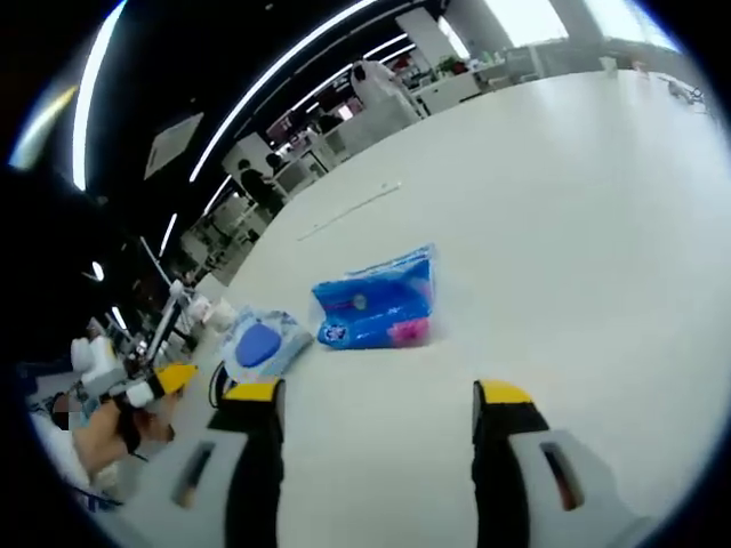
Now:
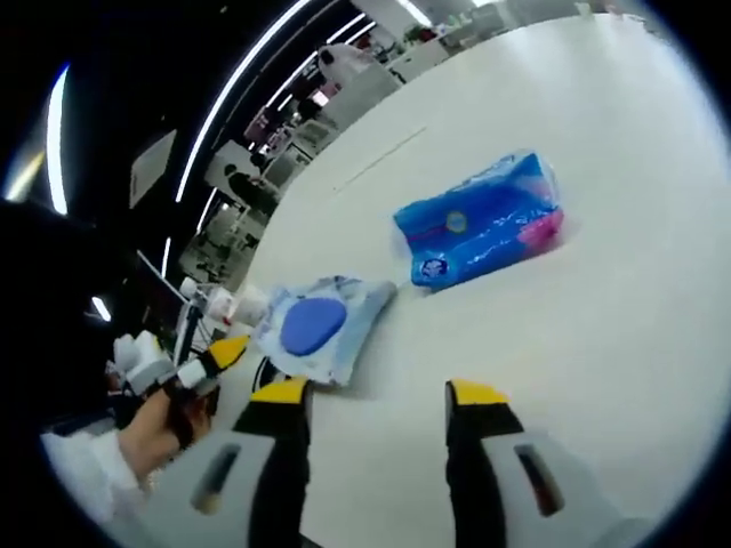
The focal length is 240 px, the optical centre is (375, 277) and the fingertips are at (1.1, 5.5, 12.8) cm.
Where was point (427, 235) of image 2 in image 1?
[337, 307]
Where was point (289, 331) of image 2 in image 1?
[242, 346]
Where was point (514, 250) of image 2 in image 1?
[386, 339]
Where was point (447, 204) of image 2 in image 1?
[355, 288]
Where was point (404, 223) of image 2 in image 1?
[321, 295]
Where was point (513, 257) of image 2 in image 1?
[387, 343]
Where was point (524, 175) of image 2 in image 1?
[416, 276]
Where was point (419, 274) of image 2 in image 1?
[324, 335]
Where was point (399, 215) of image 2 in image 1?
[317, 289]
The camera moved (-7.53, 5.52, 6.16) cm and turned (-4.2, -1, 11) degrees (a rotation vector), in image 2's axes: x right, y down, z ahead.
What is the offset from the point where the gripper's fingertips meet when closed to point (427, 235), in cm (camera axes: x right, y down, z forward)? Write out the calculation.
Same point in image 1: (337, 307)
Lens distortion: small
Corrected for the turn = (337, 307) rotated by (4.2, 1, -11) degrees = (346, 296)
Shift in x = 346 - 427 = -81 px
Pixels from centre = 346 - 375 = -29 px
Depth = (focal length * move right - pixels from centre * move ahead) / shift = (240 * (-7.53) - (-29) * 6.16) / (-81) = (-1807.2 - (-178.64)) / (-81) = -1628.56 / (-81) = 20.1 cm
Right of the camera: about 4.5 cm
Down from the camera: about -3.6 cm
Offset = (right, down, depth) - fingertips = (4.5, -3.6, 20.1) - (1.1, 5.5, 12.8) = (3.4, -9.1, 7.3) cm
Would closing now pinch that exact spot? no
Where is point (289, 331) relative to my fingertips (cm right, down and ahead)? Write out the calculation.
Same point in image 1: (242, 346)
Lens distortion: too large to triangulate
Depth: about 27.8 cm
Right of the camera: about -10.6 cm
Down from the camera: about 6.7 cm
Offset = (right, down, depth) - fingertips = (-10.6, 6.7, 27.8) - (1.1, 5.5, 12.8) = (-11.7, 1.2, 15.0) cm
Would closing now pinch that exact spot? no
